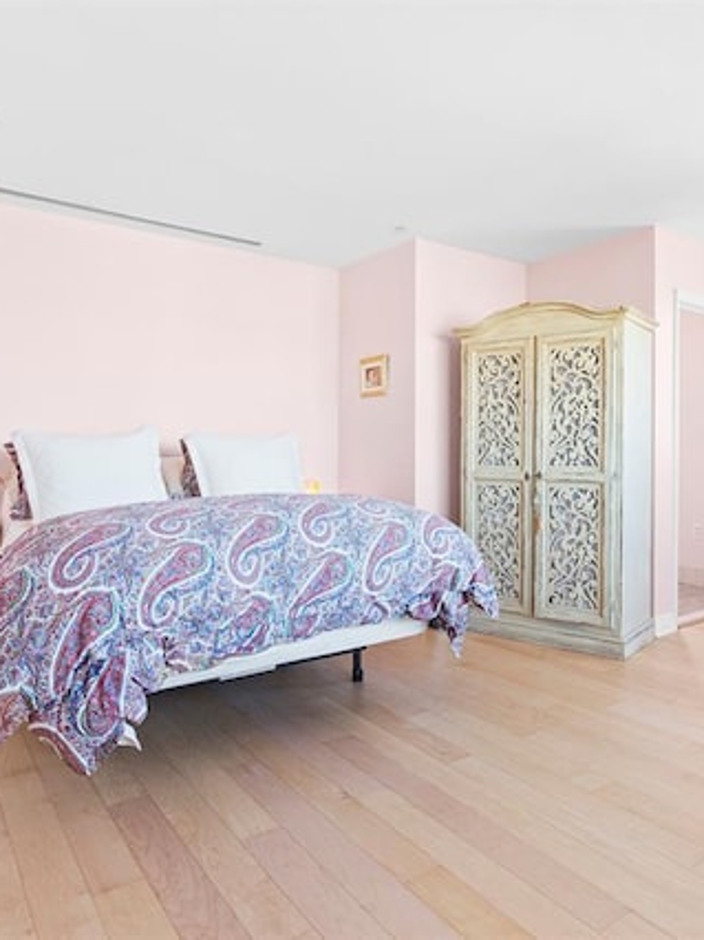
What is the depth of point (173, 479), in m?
3.88
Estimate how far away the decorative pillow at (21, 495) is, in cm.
338.5
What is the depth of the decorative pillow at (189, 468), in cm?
383.4
